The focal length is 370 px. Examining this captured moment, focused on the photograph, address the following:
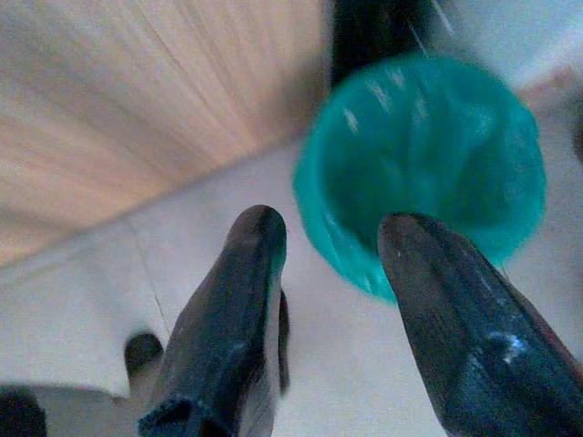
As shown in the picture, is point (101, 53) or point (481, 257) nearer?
point (481, 257)

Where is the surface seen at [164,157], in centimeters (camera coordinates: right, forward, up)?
(-19.0, 54.5, 8.0)

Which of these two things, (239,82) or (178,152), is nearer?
(239,82)

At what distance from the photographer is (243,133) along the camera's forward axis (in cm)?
56.7

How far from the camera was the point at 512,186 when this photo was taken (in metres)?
0.40

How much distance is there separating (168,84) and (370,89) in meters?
0.22

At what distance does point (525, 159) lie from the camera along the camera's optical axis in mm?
396

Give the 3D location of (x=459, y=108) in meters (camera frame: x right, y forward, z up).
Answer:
(0.196, 0.433, 0.121)

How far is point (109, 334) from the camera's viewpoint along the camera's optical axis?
667 millimetres

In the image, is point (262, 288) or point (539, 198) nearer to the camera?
point (262, 288)

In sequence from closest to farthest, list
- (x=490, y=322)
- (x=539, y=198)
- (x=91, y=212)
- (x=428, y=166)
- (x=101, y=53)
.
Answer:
(x=490, y=322) < (x=101, y=53) < (x=539, y=198) < (x=428, y=166) < (x=91, y=212)

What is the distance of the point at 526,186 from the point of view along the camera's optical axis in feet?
1.28

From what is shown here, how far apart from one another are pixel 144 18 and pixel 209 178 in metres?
0.41

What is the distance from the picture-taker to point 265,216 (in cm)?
9.2

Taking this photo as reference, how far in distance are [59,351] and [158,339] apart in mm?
191

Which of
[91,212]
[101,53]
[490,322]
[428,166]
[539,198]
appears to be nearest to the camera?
[490,322]

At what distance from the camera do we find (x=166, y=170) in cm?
59.2

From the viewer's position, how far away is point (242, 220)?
91mm

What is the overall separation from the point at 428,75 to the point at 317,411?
1.797 ft

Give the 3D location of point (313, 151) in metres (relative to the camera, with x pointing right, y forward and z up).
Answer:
(0.024, 0.415, 0.068)

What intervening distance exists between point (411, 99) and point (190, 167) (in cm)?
36.2

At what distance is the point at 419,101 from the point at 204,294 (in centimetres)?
43.9

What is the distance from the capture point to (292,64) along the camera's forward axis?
0.44 m
